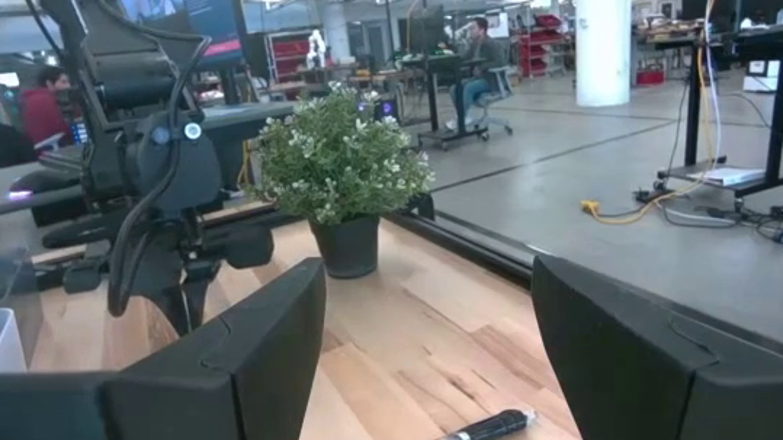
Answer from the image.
Which of the small potted plant @ (345,173) or the pen @ (509,421) would come nearer the other if slid leftward in the camera's view?
Options: the small potted plant | the pen
Answer:
the pen
Tracing a straight line with your finger from the small potted plant @ (345,173) toward the pen @ (509,421), do you move right or left?
Options: left | right
Answer:
right
If someone viewed this photo upside down, would the small potted plant @ (345,173) look lower than the pen @ (509,421) to them?
Options: yes | no
Answer:
yes
If the image is revealed gradually from the bottom up, which of the small potted plant @ (345,173) or the pen @ (509,421) appears last?
Options: the pen | the small potted plant
Answer:
the small potted plant
